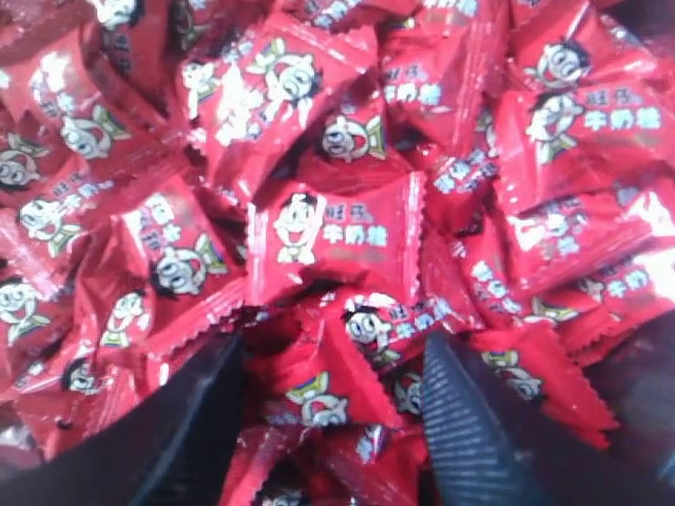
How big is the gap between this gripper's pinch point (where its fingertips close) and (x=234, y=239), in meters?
0.039

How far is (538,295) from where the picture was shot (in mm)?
123

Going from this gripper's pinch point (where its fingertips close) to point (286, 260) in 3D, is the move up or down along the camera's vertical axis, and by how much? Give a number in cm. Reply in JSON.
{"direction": "up", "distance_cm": 2.5}

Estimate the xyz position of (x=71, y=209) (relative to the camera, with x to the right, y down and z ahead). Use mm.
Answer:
(-68, -6, 135)

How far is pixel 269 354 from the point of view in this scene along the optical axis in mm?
127

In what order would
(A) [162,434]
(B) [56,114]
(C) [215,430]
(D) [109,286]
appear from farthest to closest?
(D) [109,286] → (B) [56,114] → (C) [215,430] → (A) [162,434]

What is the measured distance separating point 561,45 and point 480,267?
5.4cm

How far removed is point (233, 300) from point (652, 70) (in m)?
0.108

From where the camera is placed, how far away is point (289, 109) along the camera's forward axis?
11.4cm

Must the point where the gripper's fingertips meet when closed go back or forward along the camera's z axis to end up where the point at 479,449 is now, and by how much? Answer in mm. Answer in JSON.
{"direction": "back", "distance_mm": 37}

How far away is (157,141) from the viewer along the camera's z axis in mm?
129

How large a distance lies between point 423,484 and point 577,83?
102 millimetres

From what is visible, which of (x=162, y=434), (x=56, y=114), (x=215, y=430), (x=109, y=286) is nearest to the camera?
(x=162, y=434)

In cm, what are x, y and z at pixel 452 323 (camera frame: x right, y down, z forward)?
(2.7, 2.1, 12.1)

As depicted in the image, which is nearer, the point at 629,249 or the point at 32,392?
the point at 629,249

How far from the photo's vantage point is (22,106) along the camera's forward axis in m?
0.131

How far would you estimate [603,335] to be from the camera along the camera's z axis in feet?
0.403

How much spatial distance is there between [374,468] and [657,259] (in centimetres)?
7.9

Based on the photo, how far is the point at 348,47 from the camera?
0.396 feet

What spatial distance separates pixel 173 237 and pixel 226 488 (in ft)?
0.194

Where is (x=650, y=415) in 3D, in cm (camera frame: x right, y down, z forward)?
(6.8, 4.0, 11.3)

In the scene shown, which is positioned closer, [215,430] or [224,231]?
[215,430]

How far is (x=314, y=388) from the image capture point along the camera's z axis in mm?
117

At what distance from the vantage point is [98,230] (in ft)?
0.438

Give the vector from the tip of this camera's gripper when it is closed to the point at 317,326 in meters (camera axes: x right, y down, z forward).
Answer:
(-0.004, -0.010, 0.000)

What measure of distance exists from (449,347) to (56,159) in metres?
0.114

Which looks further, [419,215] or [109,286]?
[109,286]
